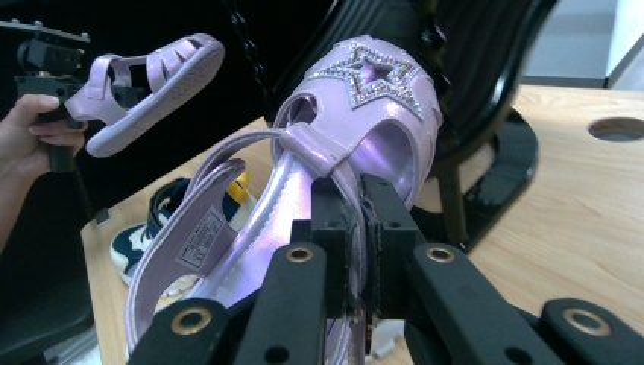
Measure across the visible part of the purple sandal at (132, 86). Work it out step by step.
Physical size ~ 14.2 cm
Endpoints: (89, 119), (203, 34)
Apparent size = sqrt((203 - 89)**2 + (119 - 34)**2) = 142 px
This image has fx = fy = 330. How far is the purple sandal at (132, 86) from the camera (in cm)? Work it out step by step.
Distance = focal length * physical size / apparent size = 330 * 14.2 / 142 = 33.0 cm
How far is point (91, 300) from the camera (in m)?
0.411
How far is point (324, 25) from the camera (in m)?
0.425
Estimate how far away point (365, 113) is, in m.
0.136
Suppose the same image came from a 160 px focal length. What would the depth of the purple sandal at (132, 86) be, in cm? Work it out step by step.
Distance = focal length * physical size / apparent size = 160 * 14.2 / 142 = 16.0 cm
